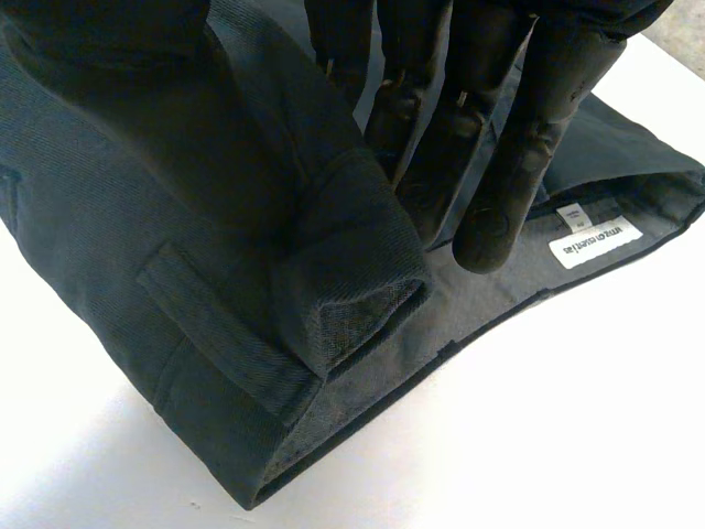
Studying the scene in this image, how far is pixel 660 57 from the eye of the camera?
539 millimetres

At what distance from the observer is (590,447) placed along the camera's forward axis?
0.192 meters

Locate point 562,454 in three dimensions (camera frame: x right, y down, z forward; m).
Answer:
(0.094, 0.085, 0.189)

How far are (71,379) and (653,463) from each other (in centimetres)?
25.1

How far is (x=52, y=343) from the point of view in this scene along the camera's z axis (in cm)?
17.1

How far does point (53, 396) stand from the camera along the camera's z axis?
0.163 metres

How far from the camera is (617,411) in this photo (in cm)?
20.4

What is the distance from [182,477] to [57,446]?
0.151 feet

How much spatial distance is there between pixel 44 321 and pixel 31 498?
6.5cm

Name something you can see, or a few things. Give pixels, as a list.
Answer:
- white label (595, 236)
- waistband (353, 266)

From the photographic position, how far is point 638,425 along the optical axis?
0.202 metres

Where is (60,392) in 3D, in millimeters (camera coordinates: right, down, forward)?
(-110, 50, 164)

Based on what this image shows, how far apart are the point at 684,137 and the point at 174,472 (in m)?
0.503

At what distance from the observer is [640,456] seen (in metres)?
0.194

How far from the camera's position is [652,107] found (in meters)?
0.431
